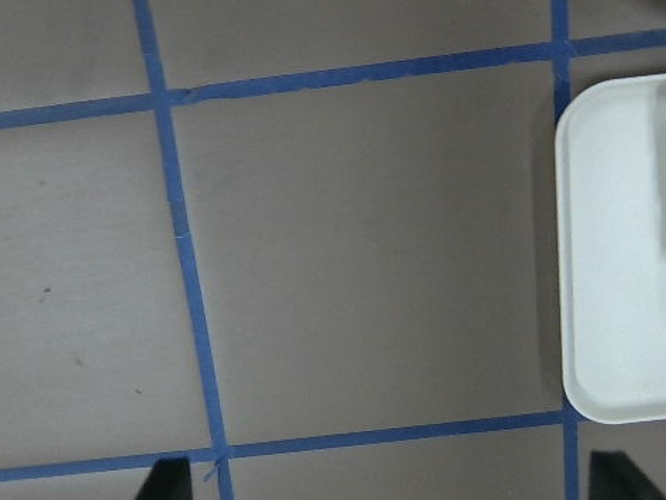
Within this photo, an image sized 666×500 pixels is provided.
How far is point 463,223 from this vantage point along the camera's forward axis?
16.04 inches

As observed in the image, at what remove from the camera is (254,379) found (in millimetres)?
440

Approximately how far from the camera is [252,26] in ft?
1.241

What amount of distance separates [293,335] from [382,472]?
0.386 feet

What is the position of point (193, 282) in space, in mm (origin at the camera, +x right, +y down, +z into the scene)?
(-90, 21, 422)

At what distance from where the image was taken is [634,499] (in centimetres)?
12.3

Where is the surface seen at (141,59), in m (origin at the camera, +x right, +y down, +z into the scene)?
(-0.113, -0.112, 0.385)

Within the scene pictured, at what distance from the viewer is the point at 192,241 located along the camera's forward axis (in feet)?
1.361

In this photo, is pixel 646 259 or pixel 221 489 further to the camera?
pixel 221 489

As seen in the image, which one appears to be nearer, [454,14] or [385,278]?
[454,14]

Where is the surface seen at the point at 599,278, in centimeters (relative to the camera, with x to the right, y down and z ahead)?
(16.8, 1.8, 41.2)

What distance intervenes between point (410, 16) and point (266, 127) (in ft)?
0.348

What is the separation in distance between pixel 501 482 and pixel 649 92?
0.899 ft

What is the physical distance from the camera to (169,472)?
0.139 m

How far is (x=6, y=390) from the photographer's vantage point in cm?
44.6

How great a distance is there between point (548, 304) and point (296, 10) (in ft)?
0.787

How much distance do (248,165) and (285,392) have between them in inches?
6.08

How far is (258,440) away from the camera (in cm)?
45.3

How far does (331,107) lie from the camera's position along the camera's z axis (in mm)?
390

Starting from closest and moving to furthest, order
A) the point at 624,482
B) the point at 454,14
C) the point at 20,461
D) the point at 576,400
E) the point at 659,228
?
the point at 624,482
the point at 454,14
the point at 659,228
the point at 576,400
the point at 20,461

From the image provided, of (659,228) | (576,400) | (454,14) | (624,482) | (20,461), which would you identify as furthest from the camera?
(20,461)

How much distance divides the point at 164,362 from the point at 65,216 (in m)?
0.114
